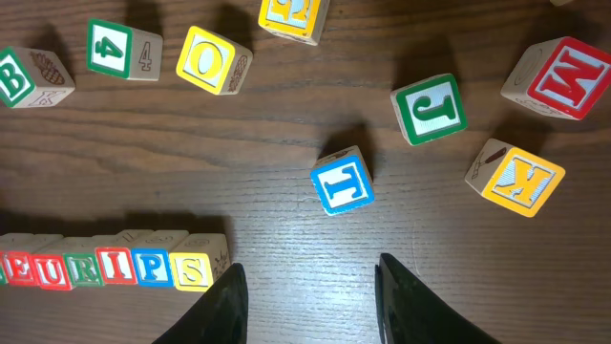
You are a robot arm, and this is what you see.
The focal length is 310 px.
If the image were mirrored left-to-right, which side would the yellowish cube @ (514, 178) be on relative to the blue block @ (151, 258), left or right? Left.
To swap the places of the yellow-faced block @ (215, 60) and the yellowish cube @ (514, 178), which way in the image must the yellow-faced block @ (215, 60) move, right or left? Right.
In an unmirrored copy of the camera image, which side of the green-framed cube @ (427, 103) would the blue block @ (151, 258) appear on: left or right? Left.
